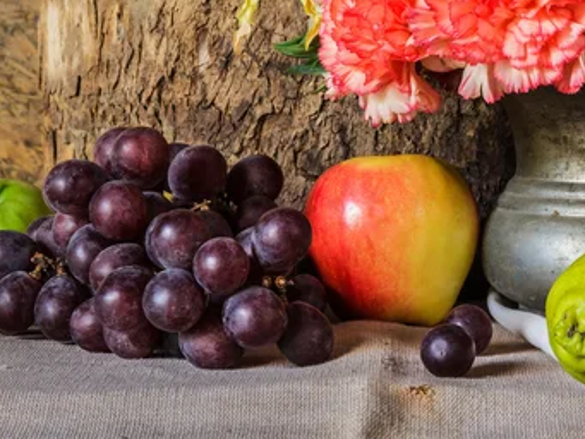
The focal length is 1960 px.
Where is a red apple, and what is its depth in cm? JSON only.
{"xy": [393, 237], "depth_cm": 97.7}
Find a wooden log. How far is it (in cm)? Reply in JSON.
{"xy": [215, 86], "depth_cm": 110.4}
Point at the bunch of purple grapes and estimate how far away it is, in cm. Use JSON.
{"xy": [160, 258], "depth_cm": 91.1}
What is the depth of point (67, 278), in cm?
94.8
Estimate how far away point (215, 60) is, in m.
1.103
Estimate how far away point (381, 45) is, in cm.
91.4
